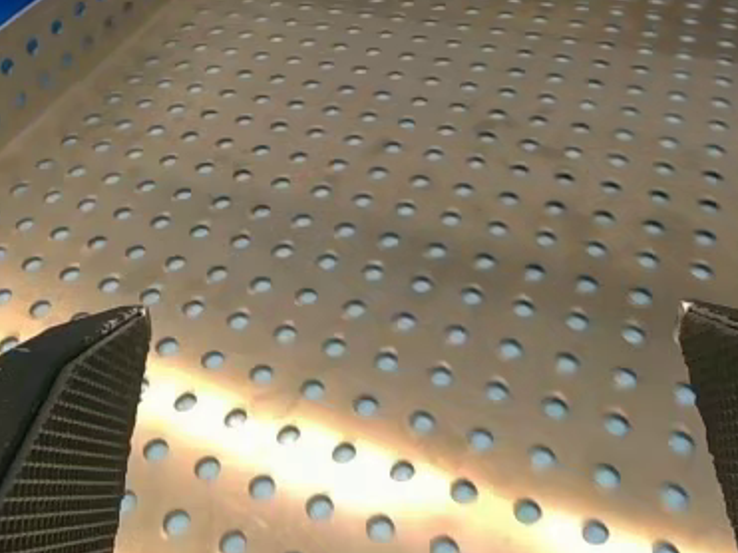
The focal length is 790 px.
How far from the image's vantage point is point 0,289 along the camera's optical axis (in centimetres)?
25.4

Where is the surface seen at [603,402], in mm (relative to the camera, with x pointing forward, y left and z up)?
(216, -62, -33)

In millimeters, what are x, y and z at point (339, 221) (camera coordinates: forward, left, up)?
(268, 11, 19)

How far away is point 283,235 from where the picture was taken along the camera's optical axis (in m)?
0.264

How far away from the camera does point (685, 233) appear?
258 millimetres

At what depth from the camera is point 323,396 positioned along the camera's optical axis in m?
0.220

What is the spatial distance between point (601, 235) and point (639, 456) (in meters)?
0.080

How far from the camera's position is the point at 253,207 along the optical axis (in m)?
0.275

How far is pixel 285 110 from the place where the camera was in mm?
314

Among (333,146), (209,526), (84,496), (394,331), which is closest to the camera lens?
(84,496)

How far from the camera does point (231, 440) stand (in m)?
0.211

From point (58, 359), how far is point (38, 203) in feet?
0.744

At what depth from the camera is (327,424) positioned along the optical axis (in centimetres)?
21.3

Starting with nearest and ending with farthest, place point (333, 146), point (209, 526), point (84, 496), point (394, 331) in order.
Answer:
1. point (84, 496)
2. point (209, 526)
3. point (394, 331)
4. point (333, 146)

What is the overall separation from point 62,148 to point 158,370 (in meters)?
0.126

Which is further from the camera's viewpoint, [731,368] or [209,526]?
[209,526]

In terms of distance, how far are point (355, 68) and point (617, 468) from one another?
203 mm

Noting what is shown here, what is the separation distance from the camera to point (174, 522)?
197 millimetres

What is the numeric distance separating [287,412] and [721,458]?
0.136 m

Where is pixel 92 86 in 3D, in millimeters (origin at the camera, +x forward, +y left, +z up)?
(337, 122, 84)

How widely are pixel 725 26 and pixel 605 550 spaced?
25.1cm

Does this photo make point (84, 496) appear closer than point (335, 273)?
Yes

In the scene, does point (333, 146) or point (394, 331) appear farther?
point (333, 146)
